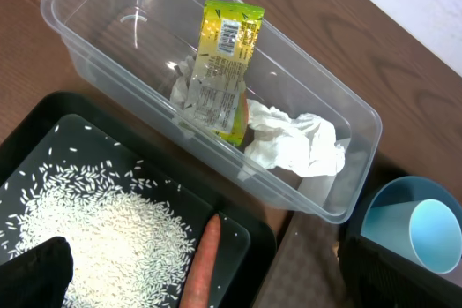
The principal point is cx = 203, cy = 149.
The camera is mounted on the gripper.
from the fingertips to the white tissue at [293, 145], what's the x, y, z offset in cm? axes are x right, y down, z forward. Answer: (9.6, -3.8, 21.1)
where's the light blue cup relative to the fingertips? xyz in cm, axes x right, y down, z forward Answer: (21.0, 5.6, 21.7)
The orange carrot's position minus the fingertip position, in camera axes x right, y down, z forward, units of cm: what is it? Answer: (-0.6, 9.3, 18.9)
